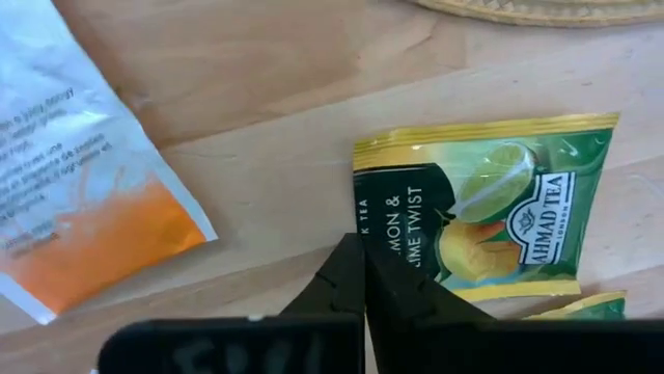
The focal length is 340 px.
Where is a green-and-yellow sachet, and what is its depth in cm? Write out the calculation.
Location: (488, 208)
Endpoints: (356, 220), (591, 203)
Span in pixels = √((591 - 356)² + (220 - 203)²) = 236 px
True span ≈ 7.5 cm
Depth = focal length · true span / span in pixels = 340 · 7.5 / 236 = 10.8 cm
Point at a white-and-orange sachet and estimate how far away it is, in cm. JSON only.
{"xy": [72, 197], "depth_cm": 8.6}
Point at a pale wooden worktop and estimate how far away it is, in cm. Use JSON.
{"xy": [269, 62], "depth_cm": 8.4}
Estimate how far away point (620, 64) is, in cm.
9.5
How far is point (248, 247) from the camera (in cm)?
10.1
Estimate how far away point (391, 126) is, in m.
0.093
